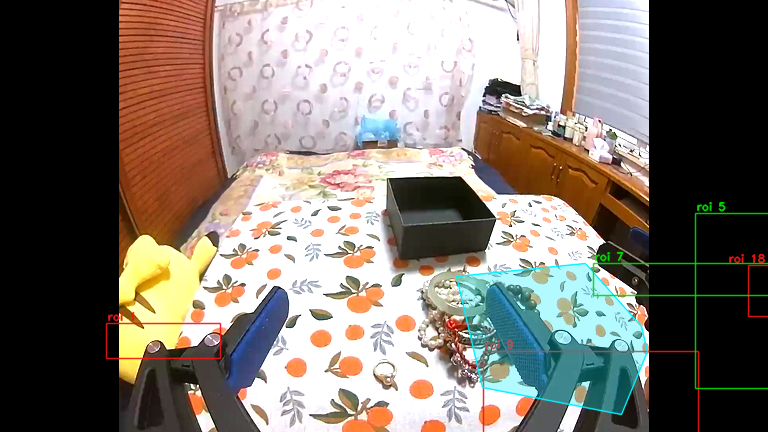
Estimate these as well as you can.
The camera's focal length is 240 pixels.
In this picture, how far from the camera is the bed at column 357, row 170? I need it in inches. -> 51.3
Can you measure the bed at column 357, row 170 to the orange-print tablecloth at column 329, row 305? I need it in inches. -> 43.8
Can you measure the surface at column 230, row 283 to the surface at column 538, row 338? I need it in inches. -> 12.8
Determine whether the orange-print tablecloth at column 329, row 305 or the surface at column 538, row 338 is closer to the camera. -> surface at column 538, row 338
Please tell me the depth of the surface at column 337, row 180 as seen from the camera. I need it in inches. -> 46.2
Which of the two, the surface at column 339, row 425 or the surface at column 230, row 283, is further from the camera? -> surface at column 230, row 283
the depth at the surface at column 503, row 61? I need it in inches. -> 73.1
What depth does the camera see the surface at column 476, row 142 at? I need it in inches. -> 89.9
